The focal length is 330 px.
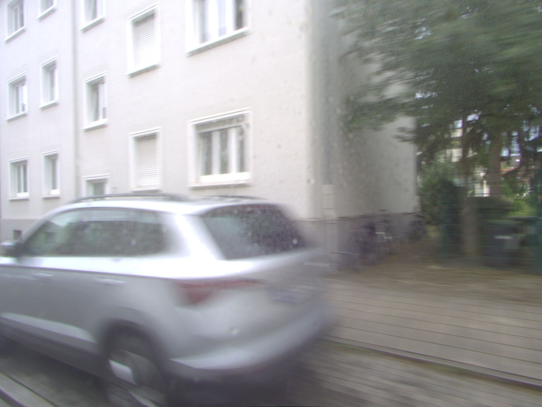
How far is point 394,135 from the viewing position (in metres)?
11.7

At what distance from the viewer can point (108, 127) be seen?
34.0ft

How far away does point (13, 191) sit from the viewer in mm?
14128

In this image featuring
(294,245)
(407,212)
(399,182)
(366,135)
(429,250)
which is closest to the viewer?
(294,245)

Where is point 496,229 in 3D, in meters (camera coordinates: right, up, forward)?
(4.39, -0.49, 6.30)

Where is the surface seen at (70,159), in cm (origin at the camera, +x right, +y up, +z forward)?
(-667, 140, 1139)

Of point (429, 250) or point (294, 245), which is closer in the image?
point (294, 245)

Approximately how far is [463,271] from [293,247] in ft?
17.7

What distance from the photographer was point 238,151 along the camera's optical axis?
7.60 m

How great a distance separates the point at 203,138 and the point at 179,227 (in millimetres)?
6492

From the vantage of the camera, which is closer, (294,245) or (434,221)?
(294,245)

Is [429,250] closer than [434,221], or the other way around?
[429,250]

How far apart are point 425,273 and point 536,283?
1.77 metres

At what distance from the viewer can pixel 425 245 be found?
11.2 metres

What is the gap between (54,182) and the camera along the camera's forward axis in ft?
41.4

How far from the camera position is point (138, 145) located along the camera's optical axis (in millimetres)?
9573

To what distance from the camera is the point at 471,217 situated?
274 inches

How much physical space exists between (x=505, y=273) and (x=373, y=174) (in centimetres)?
424

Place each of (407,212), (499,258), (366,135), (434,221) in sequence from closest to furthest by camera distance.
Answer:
(499,258), (366,135), (407,212), (434,221)

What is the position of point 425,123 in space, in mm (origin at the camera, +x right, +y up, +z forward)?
(2574, 1271, 5459)

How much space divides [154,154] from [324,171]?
493cm

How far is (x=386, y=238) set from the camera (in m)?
8.82

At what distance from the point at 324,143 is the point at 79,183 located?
342 inches
